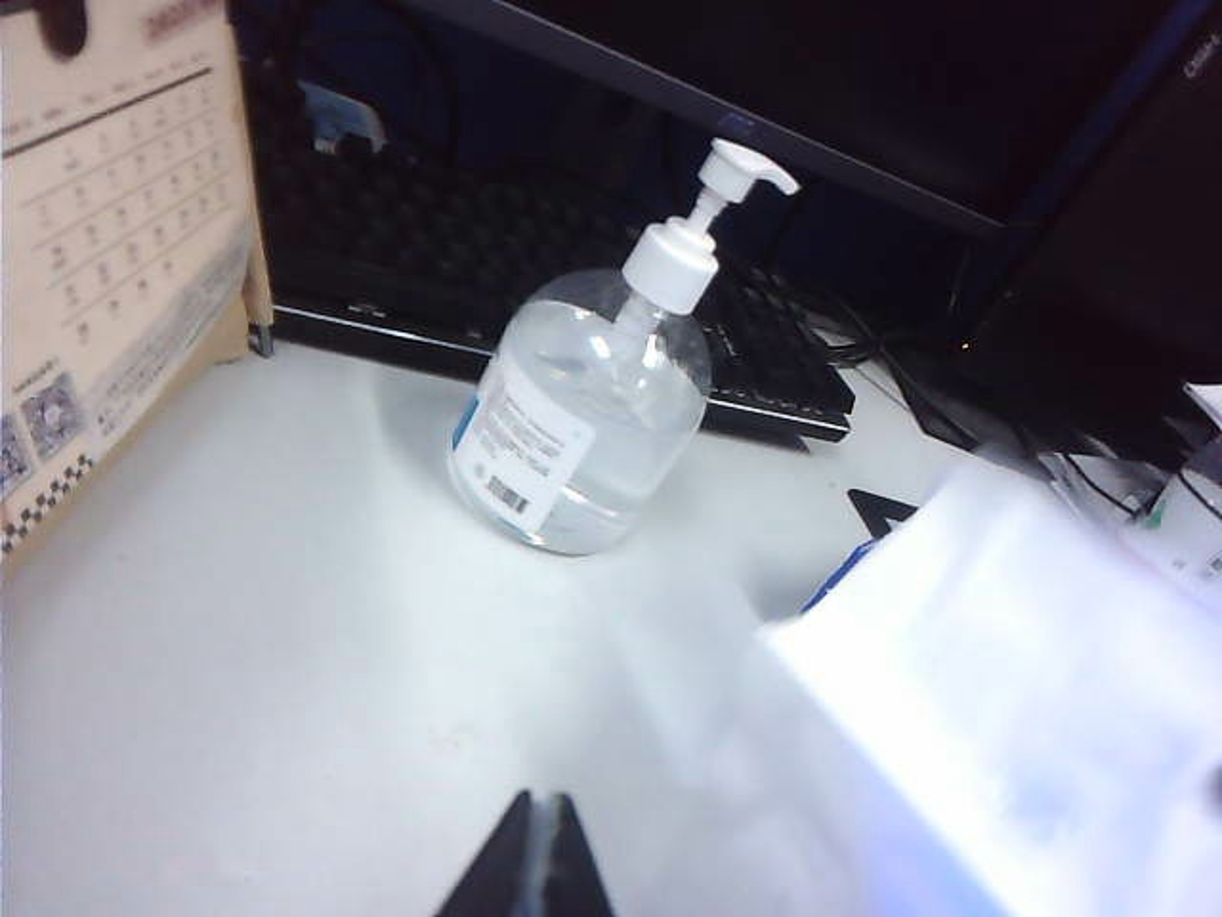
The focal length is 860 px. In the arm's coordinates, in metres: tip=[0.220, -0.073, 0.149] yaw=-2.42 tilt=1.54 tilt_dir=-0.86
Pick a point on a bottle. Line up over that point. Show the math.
Bottle: pixel (583, 423)
Spot straight below the gripper: below the picture
Gap right in the picture ≈ 0.021 m
Gap up in the picture ≈ 0.211 m
Picture right, in the arm's axes = (cos(yaw), sin(yaw)) = (cos(-2.42), sin(-2.42)) = (-0.751, -0.661)
Picture up, in the arm's axes = (-sin(yaw), cos(yaw)) = (0.661, -0.751)
Move = gap right × picture right + gap up × picture up = 0.021 × (-0.751, -0.661) + 0.211 × (0.661, -0.751) = (0.124, -0.172) m
New position = tip + move = (0.220, -0.073) + (0.124, -0.172) = (0.344, -0.245) m
Length of the move = √(0.124² + (-0.172)²) = 0.212 m
Lined up already (within 0.02 m)? 0.212 ≥ 0.02, so no
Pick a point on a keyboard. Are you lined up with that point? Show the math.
Keyboard: pixel (459, 239)
Spot straight below the gripper: below the picture
Gap right in the picture ≈ -0.051 m
Gap up in the picture ≈ 0.362 m
Picture right, in the arm's axes = (cos(yaw), sin(yaw)) = (cos(-2.42), sin(-2.42)) = (-0.751, -0.661)
Picture up, in the arm's axes = (-sin(yaw), cos(yaw)) = (0.661, -0.751)
Move = gap right × picture right + gap up × picture up = -0.051 × (-0.751, -0.661) + 0.362 × (0.661, -0.751) = (0.278, -0.238) m
New position = tip + move = (0.220, -0.073) + (0.278, -0.238) = (0.498, -0.311) m
Length of the move = √(0.278² + (-0.238)²) = 0.366 m
Lined up (within 0.02 m)? 0.366 ≥ 0.02, so no
